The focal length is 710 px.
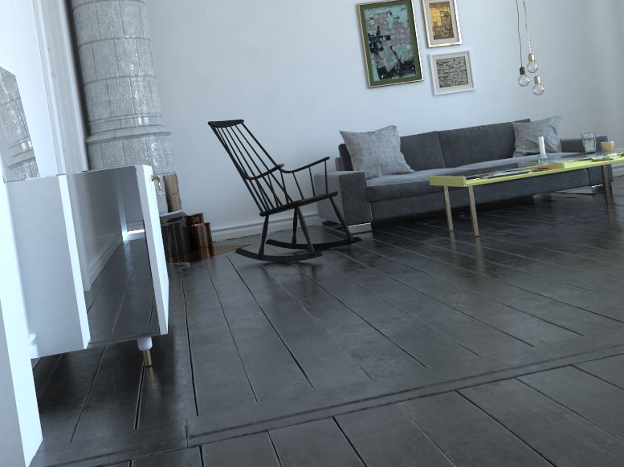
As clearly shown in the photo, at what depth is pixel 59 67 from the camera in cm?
512

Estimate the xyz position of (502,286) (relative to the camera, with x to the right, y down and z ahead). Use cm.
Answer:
(82, 23, 308)

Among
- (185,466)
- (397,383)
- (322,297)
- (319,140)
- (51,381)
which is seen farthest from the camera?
(319,140)

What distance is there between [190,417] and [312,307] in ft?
4.04

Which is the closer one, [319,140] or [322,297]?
[322,297]

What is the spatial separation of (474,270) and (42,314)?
2013 mm

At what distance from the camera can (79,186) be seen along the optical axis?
96.7 inches

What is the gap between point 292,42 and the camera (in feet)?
21.3

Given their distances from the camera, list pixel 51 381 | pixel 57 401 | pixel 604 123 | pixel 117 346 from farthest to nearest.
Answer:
pixel 604 123 > pixel 117 346 > pixel 51 381 > pixel 57 401

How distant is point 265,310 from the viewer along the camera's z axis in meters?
3.30

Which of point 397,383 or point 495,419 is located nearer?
point 495,419

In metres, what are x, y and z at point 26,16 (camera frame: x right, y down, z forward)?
(-1.58, -1.20, 3.82)

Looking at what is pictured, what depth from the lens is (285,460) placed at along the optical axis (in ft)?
5.49

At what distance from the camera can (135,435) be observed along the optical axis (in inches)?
76.7

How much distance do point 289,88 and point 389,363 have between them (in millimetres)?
4650

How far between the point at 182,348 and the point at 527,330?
51.1 inches

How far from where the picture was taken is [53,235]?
2.45m

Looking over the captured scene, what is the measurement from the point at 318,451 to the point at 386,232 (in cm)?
381

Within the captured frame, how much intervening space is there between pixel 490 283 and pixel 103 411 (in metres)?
1.75

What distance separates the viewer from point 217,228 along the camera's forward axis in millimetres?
6501

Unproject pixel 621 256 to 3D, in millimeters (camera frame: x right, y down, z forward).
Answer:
(1455, 105, 3348)

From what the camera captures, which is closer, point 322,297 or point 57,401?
point 57,401

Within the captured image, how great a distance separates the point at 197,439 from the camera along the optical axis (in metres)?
1.87
